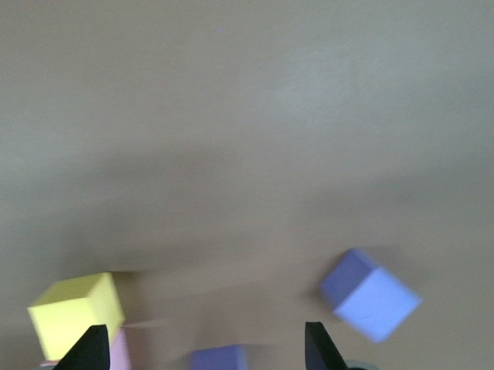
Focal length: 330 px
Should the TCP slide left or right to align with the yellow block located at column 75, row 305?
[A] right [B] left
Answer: B
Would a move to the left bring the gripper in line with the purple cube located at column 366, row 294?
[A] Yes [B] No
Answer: B
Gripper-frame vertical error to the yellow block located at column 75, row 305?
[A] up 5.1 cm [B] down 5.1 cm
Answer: B
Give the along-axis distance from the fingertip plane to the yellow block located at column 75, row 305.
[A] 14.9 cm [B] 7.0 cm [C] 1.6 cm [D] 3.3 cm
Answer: A
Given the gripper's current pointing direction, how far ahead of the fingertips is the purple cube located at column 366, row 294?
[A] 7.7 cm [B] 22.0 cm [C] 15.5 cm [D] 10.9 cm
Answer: C
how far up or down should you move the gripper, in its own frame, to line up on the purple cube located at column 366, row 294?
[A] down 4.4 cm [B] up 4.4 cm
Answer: A
